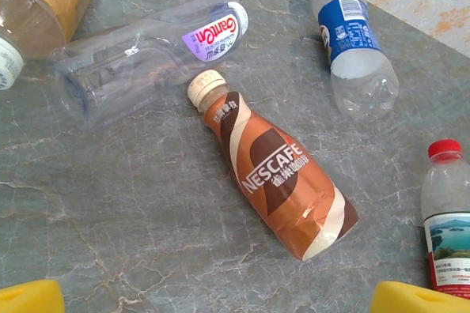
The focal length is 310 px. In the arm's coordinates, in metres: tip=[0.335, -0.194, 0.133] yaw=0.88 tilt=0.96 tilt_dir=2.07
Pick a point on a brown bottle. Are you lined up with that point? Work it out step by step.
Brown bottle: at (280, 183)
Going straight down, the gripper lands at: (127, 306)
Offset right in the picture ~ 0.087 m
Offset up in the picture ~ 0.080 m
Picture right, in the arm's axes = (cos(yaw), sin(yaw)) = (cos(0.88), sin(0.88)) = (0.637, 0.771)
Picture up, in the arm's axes = (-sin(yaw), cos(yaw)) = (-0.771, 0.637)
Move = offset right * picture right + offset up * picture up = 0.087 * (0.637, 0.771) + 0.080 * (-0.771, 0.637) = (-0.006, 0.118) m
Goal = tip + move = (0.335, -0.194) + (-0.006, 0.118) = (0.329, -0.076) m
Length of the move = sqrt((-0.006)**2 + 0.118**2) = 0.118 m
Lined up (within 0.02 m)? 0.118 >= 0.02, so no
